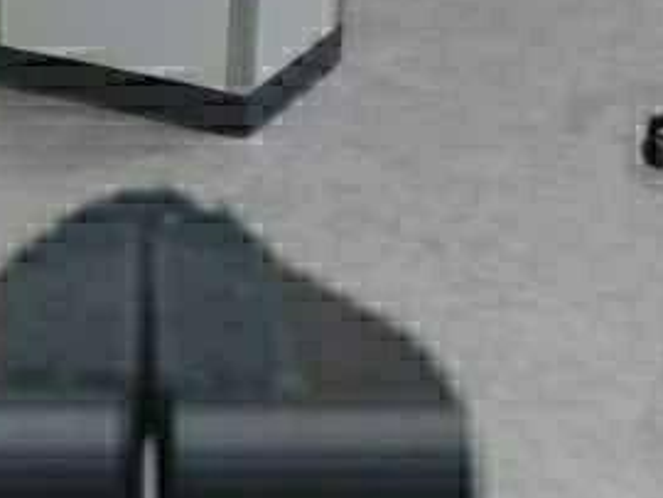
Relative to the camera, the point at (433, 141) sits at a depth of 325.4cm.
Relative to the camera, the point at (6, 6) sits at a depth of 331.4cm.
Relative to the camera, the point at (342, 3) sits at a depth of 358.0cm.
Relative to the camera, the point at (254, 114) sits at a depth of 321.8cm.
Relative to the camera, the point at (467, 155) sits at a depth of 320.3cm.
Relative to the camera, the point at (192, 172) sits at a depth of 302.6cm.
